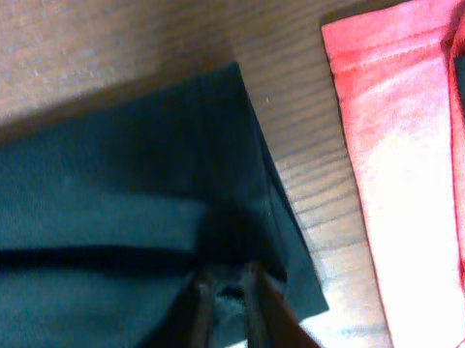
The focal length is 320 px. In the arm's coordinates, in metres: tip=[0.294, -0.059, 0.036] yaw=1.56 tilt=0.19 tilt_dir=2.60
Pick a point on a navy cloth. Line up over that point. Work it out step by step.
Navy cloth: at (77, 220)
Spot straight below the gripper: (216, 224)
Gap right in the image ≈ -0.060 m
Gap up in the image ≈ 0.003 m
Image right, in the arm's axes = (cos(yaw), sin(yaw)) = (cos(1.56), sin(1.56)) = (0.011, 1.000)
Image up, in the arm's axes = (-sin(yaw), cos(yaw)) = (-1.000, 0.011)
Move = gap right · image right + gap up · image up = -0.060 · (0.011, 1.000) + 0.003 · (-1.000, 0.011) = (-0.004, -0.060) m
Goal = tip + move = (0.294, -0.059) + (-0.004, -0.060) = (0.290, -0.119) m
Length of the move = √((-0.004)² + (-0.060)²) = 0.060 m
Lined up already (within 0.02 m)? 0.060 ≥ 0.02, so no
